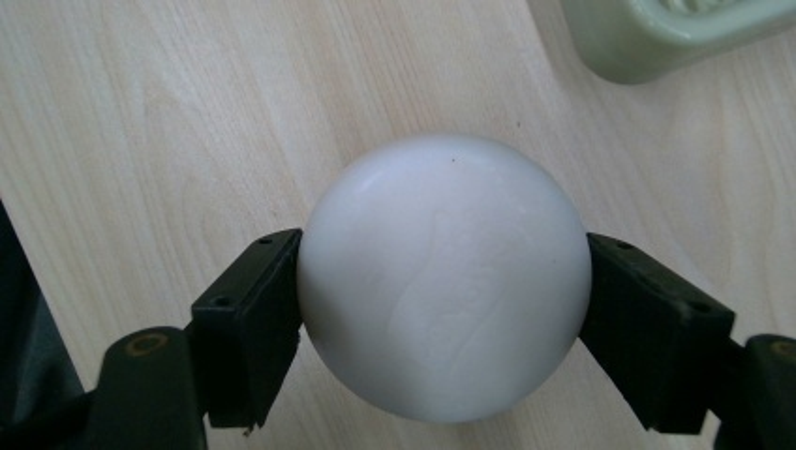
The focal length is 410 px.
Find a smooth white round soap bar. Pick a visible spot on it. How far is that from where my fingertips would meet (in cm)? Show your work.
Where the fingertips would meet: pixel (429, 248), depth ~ 11.2 cm
Smooth white round soap bar: pixel (445, 263), depth ~ 7.7 cm
Ahead = object depth - fingertip depth = 7.7 - 11.2 = -3.5 cm
Right of the fingertips ~ 0.0 cm
Down from the fingertips ~ 0.1 cm
Distance = sqrt(ahead**2 + right**2 + down**2) = sqrt((-3.5)**2 + 0.0**2 + 0.1**2) = 3.5 cm
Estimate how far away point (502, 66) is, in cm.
14.6
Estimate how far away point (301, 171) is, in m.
0.150
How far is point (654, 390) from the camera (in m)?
0.070
